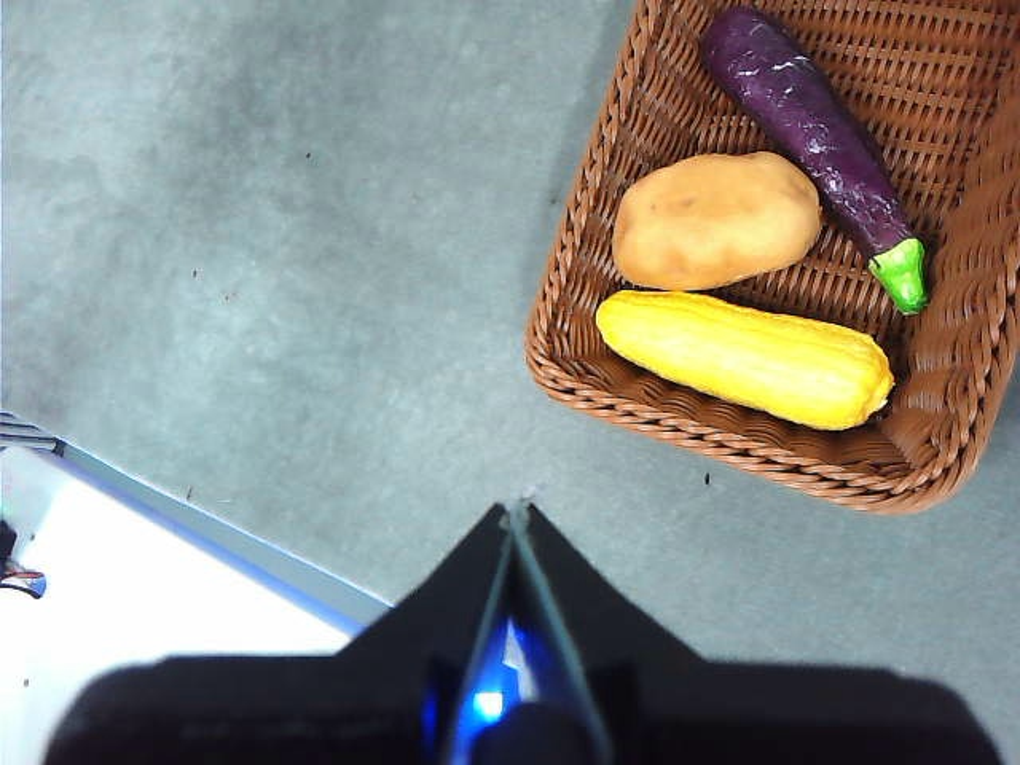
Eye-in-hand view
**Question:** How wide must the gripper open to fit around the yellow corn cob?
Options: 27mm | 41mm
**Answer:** 41mm

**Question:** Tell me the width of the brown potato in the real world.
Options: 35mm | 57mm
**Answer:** 57mm

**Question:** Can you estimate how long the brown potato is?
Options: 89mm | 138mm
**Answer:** 89mm

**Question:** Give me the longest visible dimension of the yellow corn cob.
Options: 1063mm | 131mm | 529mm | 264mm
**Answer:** 131mm

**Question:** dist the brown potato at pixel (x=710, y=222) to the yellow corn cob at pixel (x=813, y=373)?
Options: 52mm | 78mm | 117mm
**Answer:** 78mm

